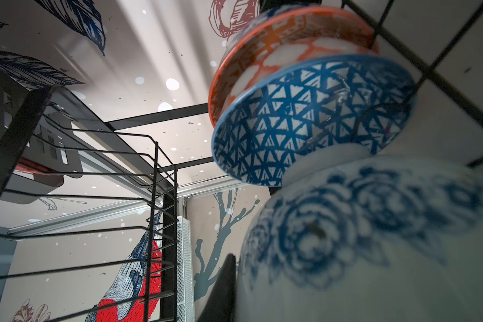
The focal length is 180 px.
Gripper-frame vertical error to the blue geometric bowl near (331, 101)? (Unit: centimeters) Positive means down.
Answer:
-6.1
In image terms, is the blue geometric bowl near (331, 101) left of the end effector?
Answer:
No
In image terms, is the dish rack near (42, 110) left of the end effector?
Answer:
Yes
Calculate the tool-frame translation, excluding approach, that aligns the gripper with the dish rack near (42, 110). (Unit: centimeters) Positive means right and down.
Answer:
(-14.0, -5.9)
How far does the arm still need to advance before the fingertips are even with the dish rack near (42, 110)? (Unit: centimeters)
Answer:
6.5
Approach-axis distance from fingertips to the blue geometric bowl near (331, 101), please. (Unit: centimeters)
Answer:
8.2
